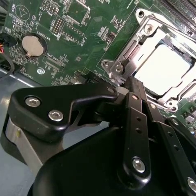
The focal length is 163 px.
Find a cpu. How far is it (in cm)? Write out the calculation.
Pixel: (162, 68)
Edges: (149, 89), (177, 54)
Size in pixels = sqrt((177 - 149)^2 + (89 - 54)^2) = 45 px
True size: about 4.3 cm
Depth = focal length * true size / size in pixels = 163 * 4.3 / 45 = 15.6 cm
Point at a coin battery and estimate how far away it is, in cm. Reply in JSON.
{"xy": [33, 45], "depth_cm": 14.9}
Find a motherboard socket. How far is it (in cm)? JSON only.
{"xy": [143, 30], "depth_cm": 13.9}
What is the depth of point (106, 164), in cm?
6.5
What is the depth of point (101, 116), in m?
0.109
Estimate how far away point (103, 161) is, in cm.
6.6
